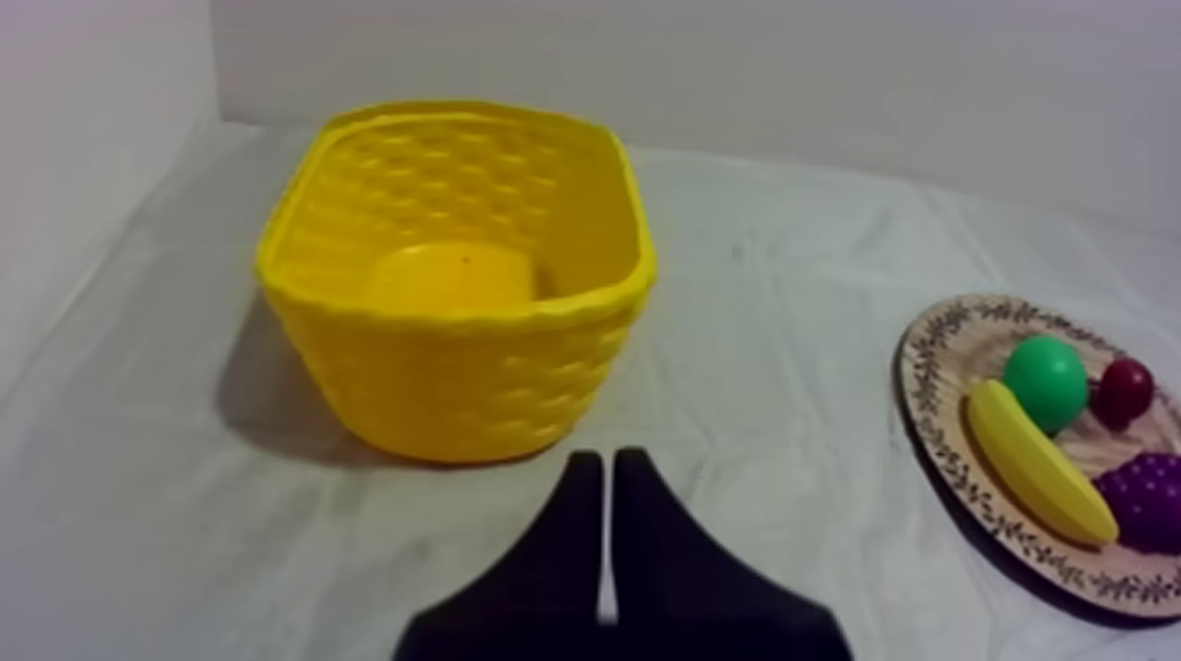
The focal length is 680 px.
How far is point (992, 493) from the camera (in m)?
0.358
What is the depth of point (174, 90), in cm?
53.2
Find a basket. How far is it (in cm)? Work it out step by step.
Location: (457, 382)
Edge pixels: (262, 282), (651, 282)
Size in pixels = 651 - 262 = 389 px
Physical size ~ 17.2 cm
Distance from the camera = focal length * physical size / size in pixels = 680 * 17.2 / 389 = 30.1 cm
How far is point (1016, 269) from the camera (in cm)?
60.2
